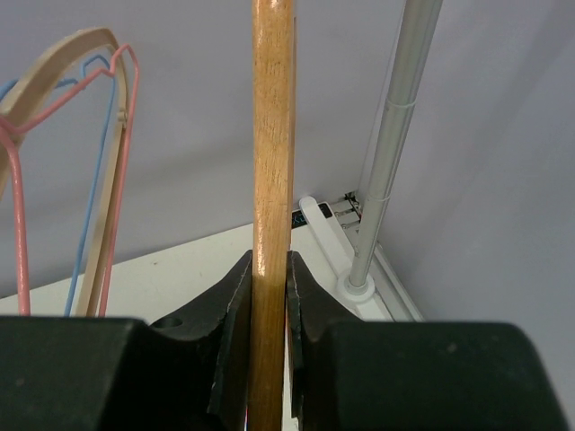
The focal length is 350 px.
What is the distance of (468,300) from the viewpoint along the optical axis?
0.463 metres

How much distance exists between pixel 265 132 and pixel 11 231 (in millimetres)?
529

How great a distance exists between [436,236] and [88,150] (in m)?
0.464

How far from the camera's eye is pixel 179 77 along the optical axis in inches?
15.38

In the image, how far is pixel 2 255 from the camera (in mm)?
503

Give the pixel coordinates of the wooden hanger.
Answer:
[271,136]

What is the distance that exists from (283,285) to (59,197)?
1.518 feet

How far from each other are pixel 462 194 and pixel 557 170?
0.120 metres

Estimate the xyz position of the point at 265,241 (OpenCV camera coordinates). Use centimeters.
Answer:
(-0.7, 0.6, 10.8)

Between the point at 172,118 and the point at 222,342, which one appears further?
the point at 172,118

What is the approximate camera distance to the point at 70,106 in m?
0.373

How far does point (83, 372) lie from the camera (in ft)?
0.103

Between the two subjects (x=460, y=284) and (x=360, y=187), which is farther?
(x=360, y=187)

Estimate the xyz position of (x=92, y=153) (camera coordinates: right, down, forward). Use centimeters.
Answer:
(-23.8, -8.2, 42.6)

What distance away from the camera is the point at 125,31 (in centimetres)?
33.6

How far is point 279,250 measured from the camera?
0.109 metres

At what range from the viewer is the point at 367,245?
0.415 meters

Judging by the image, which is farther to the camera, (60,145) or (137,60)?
(60,145)
